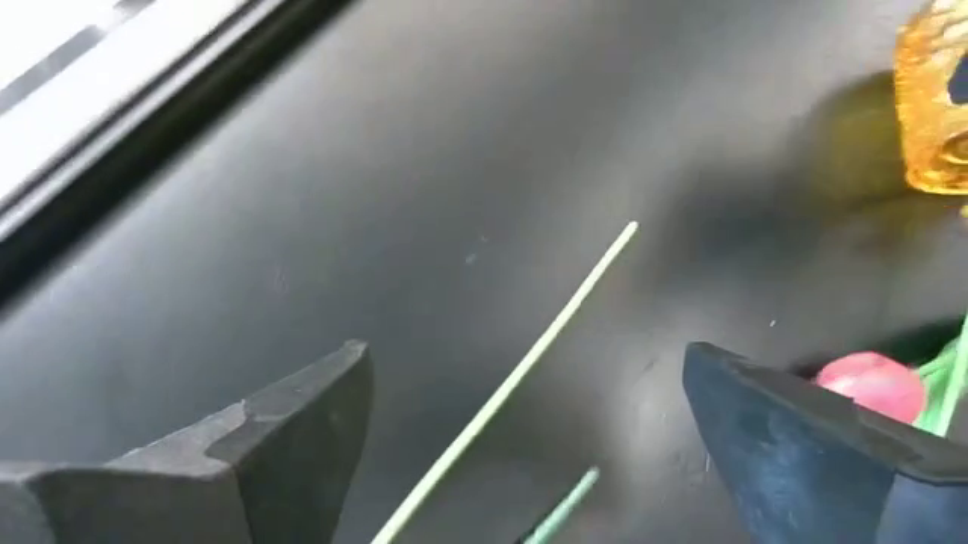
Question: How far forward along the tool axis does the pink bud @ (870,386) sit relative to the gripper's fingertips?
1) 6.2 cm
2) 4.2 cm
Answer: 1) 6.2 cm

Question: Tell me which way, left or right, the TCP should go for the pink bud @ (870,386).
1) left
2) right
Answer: 2) right

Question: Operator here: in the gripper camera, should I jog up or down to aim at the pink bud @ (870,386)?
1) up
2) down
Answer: 2) down

